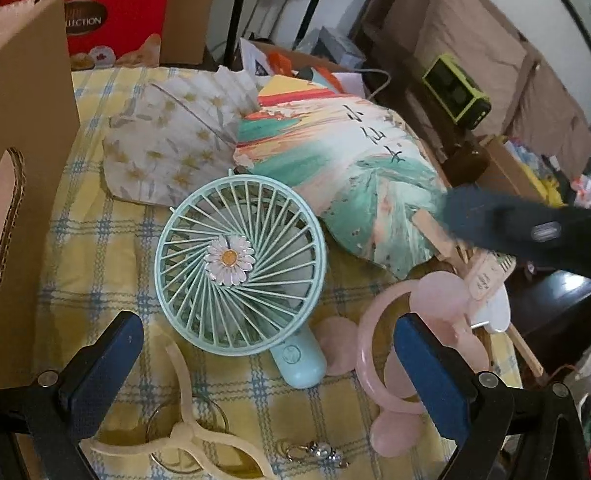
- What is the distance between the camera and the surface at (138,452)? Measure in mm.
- 99 millimetres.
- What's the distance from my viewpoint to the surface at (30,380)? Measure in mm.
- 92 millimetres.
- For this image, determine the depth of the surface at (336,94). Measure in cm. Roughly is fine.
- 27 centimetres.
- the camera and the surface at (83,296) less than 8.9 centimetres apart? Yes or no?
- No.
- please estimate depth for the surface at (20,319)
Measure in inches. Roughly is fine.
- 4 inches.
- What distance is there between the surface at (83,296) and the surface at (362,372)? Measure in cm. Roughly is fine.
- 16 centimetres.
